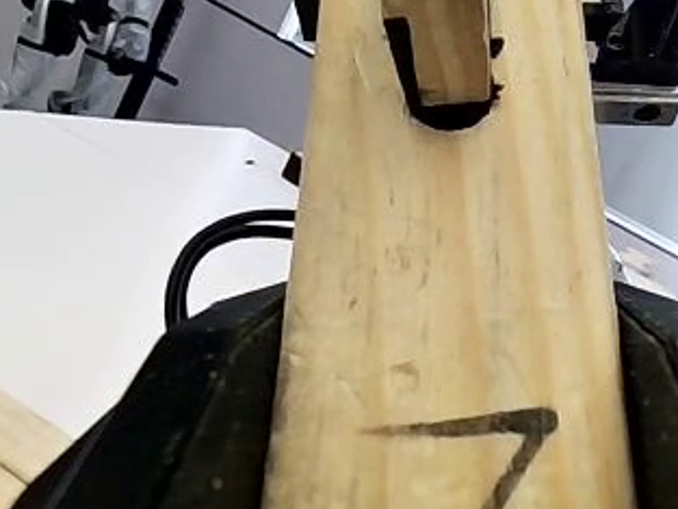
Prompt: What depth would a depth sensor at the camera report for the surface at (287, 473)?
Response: 7.3 cm

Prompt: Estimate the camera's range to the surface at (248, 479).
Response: 7.2 cm

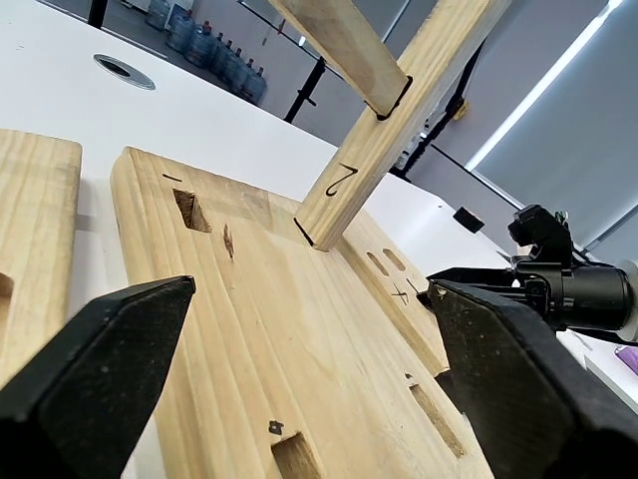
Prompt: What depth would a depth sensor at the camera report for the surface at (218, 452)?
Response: 8.7 cm

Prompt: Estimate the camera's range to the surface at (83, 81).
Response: 25.5 cm

